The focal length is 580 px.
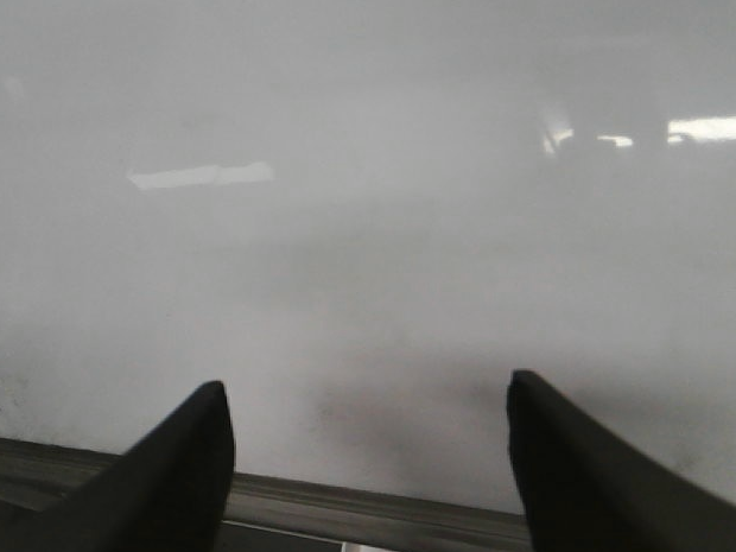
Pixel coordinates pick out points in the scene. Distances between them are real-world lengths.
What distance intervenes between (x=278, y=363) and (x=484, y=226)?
0.296ft

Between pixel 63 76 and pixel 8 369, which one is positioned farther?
pixel 8 369

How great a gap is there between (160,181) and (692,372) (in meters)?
0.173

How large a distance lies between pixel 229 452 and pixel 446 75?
10.7cm

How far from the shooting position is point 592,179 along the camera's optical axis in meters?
0.148

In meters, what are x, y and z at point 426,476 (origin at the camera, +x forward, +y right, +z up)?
(0.197, 0.020, -0.067)

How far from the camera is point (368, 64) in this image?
0.528 feet

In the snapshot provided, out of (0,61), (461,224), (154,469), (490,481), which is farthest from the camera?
(0,61)

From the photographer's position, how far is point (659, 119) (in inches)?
5.45

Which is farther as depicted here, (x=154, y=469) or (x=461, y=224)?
(x=461, y=224)

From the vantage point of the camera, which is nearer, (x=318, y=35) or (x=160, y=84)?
(x=318, y=35)

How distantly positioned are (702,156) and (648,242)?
0.078 ft

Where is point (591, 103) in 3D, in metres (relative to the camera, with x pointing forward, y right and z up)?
(0.143, 0.055, 0.042)

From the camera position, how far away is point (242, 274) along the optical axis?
20.0 centimetres

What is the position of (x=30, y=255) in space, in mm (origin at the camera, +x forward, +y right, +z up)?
(237, -136, 8)

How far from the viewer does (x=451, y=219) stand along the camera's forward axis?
16.6cm

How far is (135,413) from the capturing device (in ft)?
0.798

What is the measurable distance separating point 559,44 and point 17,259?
8.70 inches

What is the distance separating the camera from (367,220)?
0.176 metres

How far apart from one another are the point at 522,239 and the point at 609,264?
23 millimetres

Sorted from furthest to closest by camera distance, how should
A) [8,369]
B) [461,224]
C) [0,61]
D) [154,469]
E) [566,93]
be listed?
[8,369] → [0,61] → [461,224] → [566,93] → [154,469]

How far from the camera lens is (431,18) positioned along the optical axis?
0.151m

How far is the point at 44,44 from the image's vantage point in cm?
20.2
